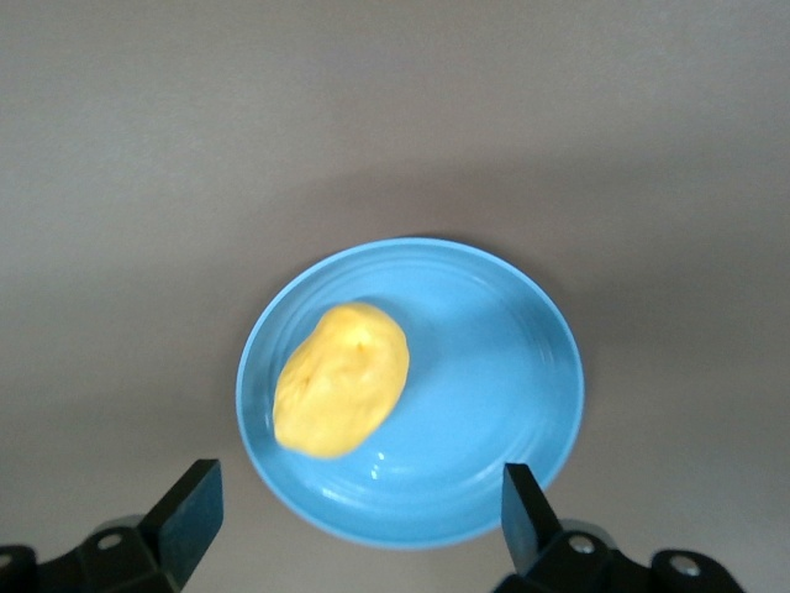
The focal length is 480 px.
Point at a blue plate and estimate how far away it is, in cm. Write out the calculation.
Pixel: (491, 395)
Opposite edges: (237, 393), (583, 393)
Apparent size = 583 − 237 = 346 px
True size ≈ 19.8 cm
Depth = focal length × true size / apparent size = 480 × 19.8 / 346 = 27.5 cm
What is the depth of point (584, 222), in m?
0.268
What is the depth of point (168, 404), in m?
0.298
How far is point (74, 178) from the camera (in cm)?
25.8
